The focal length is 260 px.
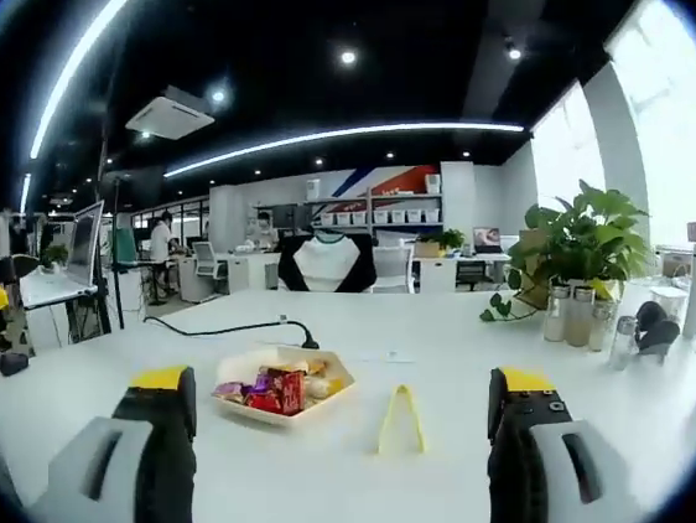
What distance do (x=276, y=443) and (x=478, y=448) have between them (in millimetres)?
226

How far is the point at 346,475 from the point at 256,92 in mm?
3603

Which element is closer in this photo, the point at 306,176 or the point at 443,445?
the point at 443,445

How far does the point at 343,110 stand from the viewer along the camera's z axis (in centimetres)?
332.8

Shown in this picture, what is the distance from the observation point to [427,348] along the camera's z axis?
0.499 metres

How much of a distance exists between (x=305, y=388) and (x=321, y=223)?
5063 millimetres

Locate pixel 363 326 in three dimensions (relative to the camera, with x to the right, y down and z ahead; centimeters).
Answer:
(4.1, 17.0, 66.5)

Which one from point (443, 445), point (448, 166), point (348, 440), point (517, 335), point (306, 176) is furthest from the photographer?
point (306, 176)

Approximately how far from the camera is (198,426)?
23.9 cm

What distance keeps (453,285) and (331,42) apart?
282.8cm

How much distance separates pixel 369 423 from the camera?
11.02 inches

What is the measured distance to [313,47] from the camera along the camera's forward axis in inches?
77.14

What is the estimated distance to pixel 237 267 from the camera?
10.996 feet

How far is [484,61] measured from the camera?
1894 millimetres

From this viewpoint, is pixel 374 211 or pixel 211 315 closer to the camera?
pixel 211 315

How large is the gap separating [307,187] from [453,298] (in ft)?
16.109

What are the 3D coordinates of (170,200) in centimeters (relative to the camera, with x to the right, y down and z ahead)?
(-412.2, -139.7, 489.9)

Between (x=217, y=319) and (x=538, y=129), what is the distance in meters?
4.324

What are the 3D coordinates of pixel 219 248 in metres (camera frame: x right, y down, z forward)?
(-2.821, -0.273, 5.246)

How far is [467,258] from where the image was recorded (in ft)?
8.656

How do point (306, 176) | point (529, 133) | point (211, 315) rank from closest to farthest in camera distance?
point (211, 315)
point (529, 133)
point (306, 176)

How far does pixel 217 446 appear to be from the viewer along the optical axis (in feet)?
0.697
